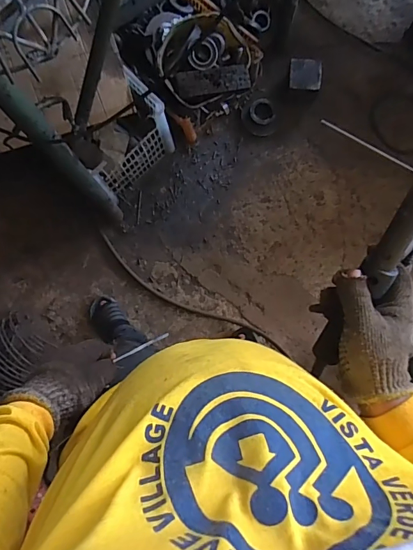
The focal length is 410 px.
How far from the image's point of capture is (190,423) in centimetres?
27.3

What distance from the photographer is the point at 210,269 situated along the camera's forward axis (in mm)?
1295

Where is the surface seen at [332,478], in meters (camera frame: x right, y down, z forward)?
(0.079, 0.128, 0.254)

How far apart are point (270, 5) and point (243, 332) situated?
1.040 metres

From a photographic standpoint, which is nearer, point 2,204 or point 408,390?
point 408,390

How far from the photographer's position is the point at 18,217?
52.01 inches

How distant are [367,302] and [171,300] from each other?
94.3 cm

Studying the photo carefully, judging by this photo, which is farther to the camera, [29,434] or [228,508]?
[29,434]

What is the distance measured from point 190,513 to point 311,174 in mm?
1221

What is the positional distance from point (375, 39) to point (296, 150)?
0.483m

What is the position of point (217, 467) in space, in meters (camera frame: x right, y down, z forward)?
(0.007, 0.118, 0.247)

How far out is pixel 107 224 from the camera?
131.2 cm

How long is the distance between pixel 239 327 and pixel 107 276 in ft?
1.479

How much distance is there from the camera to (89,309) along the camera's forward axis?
1.293 m

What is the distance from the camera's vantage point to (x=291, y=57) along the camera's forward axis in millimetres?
1268

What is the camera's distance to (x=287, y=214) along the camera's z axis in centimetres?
130.0

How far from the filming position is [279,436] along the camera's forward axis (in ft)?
0.867

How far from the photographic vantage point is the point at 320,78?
1254 millimetres

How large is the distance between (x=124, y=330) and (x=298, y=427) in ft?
2.978

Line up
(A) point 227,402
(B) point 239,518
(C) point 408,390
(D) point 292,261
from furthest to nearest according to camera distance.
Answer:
(D) point 292,261 → (C) point 408,390 → (A) point 227,402 → (B) point 239,518

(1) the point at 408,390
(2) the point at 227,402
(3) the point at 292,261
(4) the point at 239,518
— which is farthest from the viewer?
(3) the point at 292,261

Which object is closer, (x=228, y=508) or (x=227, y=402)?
(x=228, y=508)

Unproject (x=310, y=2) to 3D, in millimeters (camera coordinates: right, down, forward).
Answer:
(340, -891, 1325)
